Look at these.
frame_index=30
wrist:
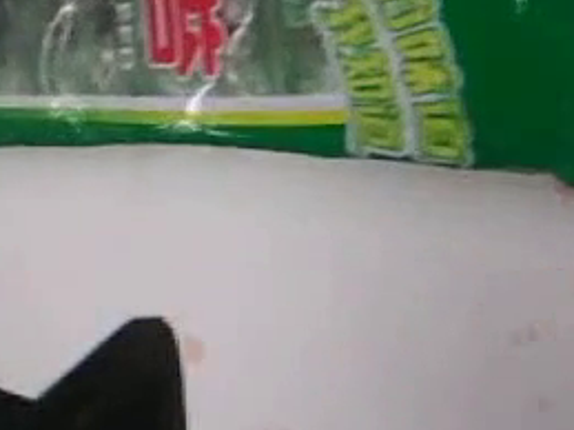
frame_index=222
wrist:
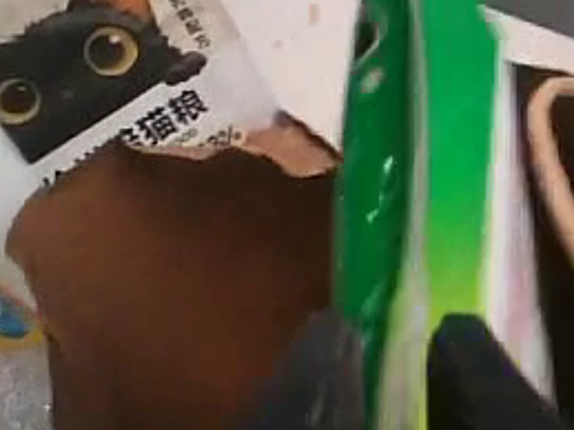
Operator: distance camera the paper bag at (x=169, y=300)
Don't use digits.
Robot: Thirty-eight centimetres.
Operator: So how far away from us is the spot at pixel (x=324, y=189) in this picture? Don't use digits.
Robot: Thirty-seven centimetres.
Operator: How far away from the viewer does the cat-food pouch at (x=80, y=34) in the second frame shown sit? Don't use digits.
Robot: Fifty-eight centimetres.
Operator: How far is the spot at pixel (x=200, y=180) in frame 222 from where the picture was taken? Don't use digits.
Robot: Thirty-seven centimetres.
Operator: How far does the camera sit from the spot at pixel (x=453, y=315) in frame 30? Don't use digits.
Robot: Twenty-six centimetres.
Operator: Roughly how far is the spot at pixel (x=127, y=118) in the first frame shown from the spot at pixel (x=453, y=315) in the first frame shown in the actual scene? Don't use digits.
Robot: Nine centimetres.
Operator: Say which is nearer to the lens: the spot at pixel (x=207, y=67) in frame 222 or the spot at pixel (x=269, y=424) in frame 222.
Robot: The spot at pixel (x=269, y=424) in frame 222.
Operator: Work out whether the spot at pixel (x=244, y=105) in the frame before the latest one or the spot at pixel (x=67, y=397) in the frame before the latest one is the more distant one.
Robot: The spot at pixel (x=244, y=105) in the frame before the latest one.
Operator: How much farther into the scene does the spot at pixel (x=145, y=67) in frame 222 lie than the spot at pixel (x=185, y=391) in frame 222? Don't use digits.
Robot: Twenty-four centimetres.
